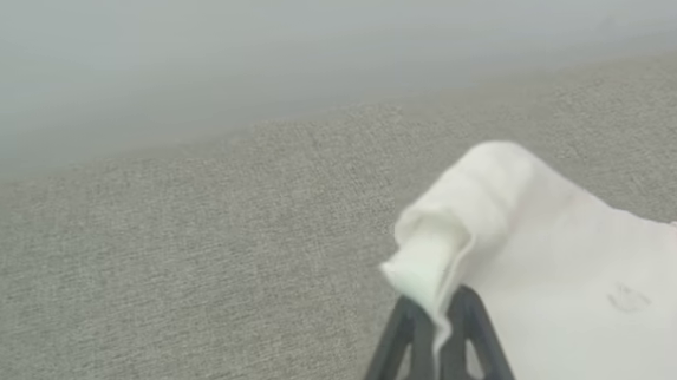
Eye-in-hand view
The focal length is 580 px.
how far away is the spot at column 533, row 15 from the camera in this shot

around 51.0 cm

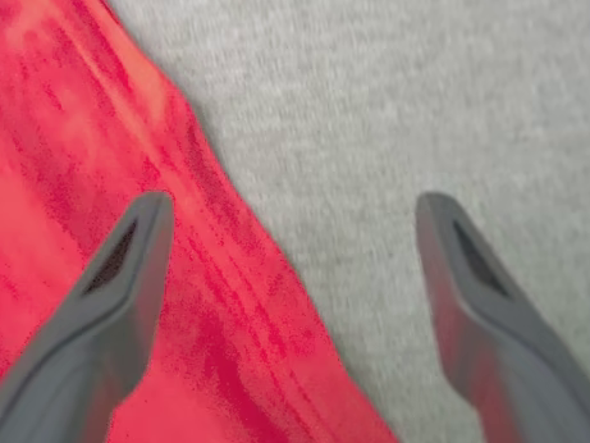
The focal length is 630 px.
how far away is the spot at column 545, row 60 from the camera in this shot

around 15.6 cm

